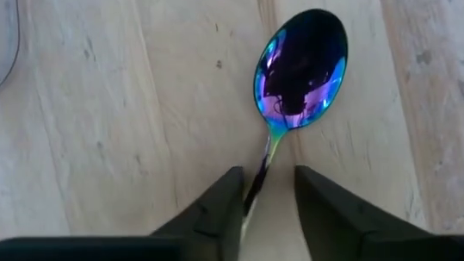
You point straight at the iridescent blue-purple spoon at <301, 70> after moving 0.011 m right and 0.040 m up.
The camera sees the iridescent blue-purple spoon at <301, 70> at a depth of 0.097 m.
